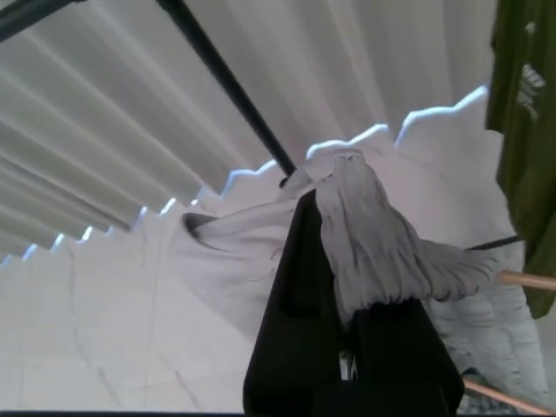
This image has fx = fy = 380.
- is the camera less than 0.83 meters away from the spot at x=175, y=344
[a] Yes
[b] No
- b
- For the log: distance between the spot at x=31, y=238 and the spot at x=477, y=174?
[a] 2.09 meters
[b] 4.36 meters
[c] 1.45 meters
[d] 3.02 meters
- a
- What distance is the spot at x=478, y=205 from the camera at?
[a] 2.26 meters
[b] 1.19 meters
- b
- Is the spot at x=214, y=20 nearer the camera than the spot at x=477, y=174 is?
[a] Yes
[b] No
- a
- what depth is the spot at x=82, y=159 at
[a] 2.87 meters
[b] 0.74 meters
[c] 1.45 meters
[d] 0.37 meters
- c
